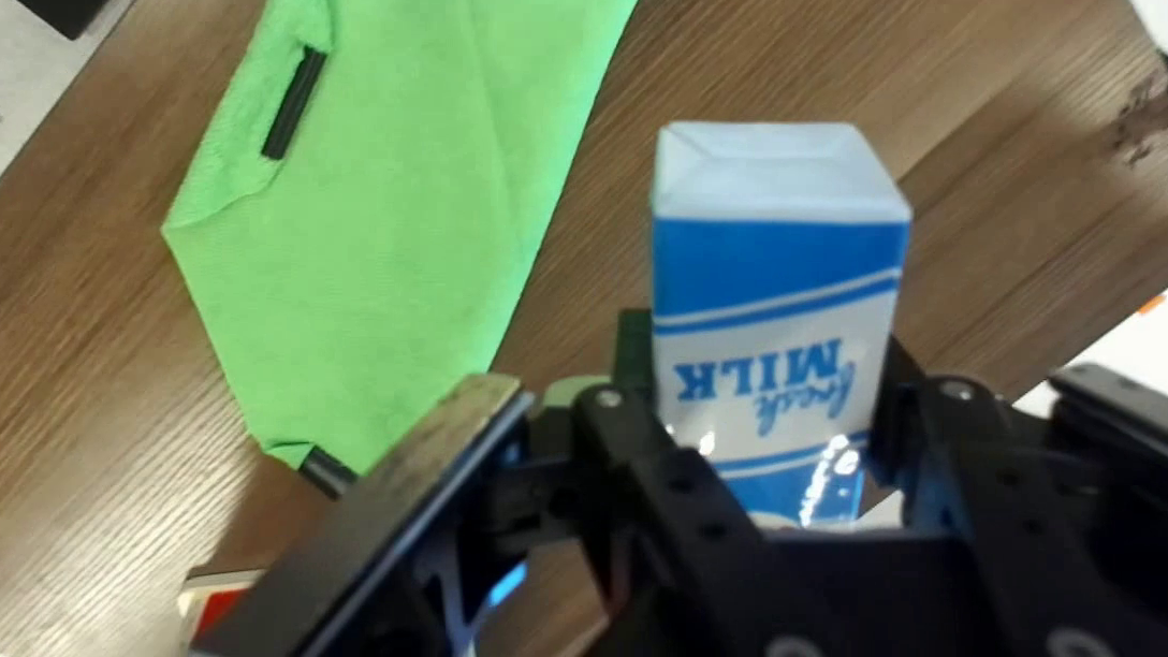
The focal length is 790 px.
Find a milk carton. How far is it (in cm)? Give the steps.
Position in the image: (774, 314)
Endpoints: (653, 323), (892, 325)
Size in the image = √((892 - 653)² + (325 - 323)²) = 239 px
True size ≈ 3.9 cm
Distance = focal length · true size / size in the image = 790 · 3.9 / 239 = 12.9 cm
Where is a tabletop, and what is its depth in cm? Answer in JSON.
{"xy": [821, 25], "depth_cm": 33.2}
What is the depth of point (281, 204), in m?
0.335
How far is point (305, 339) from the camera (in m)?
0.364
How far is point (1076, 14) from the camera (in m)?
0.343
